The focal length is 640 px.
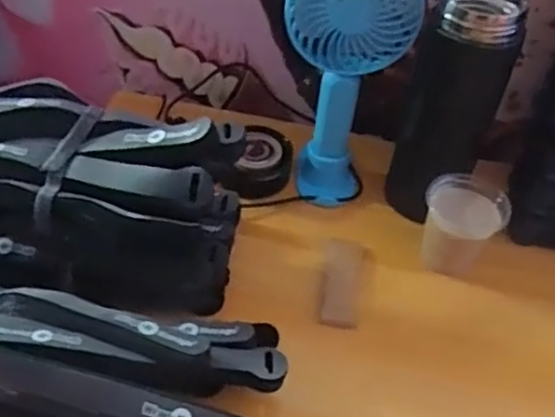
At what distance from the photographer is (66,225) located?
443mm

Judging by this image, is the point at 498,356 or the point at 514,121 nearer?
the point at 498,356

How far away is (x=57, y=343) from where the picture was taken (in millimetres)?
406

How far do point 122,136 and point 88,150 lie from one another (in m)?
0.026

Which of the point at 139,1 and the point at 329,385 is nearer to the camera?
the point at 329,385

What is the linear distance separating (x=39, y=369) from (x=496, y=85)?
39.5 centimetres

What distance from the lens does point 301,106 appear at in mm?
700

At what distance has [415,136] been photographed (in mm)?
564

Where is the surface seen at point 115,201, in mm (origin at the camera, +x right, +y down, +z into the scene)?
(-111, -5, 438)

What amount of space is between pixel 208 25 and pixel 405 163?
25.7cm

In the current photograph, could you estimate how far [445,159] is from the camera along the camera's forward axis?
56.4 cm

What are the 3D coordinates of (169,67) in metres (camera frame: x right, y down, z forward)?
(-0.120, -0.156, 0.712)

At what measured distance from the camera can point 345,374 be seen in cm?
46.9

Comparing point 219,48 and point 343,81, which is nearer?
point 343,81

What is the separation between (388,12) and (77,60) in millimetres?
384

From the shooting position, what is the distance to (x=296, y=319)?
1.620 ft

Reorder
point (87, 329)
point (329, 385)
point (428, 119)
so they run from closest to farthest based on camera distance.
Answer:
point (87, 329) → point (329, 385) → point (428, 119)

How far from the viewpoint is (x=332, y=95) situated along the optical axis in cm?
56.4

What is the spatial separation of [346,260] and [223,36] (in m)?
0.287

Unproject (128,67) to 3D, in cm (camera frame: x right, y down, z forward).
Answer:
(-17.0, -16.0, 73.3)

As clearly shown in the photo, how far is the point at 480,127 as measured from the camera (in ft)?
1.773

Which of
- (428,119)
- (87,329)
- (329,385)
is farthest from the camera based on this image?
(428,119)

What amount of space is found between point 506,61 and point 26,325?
1.308 feet
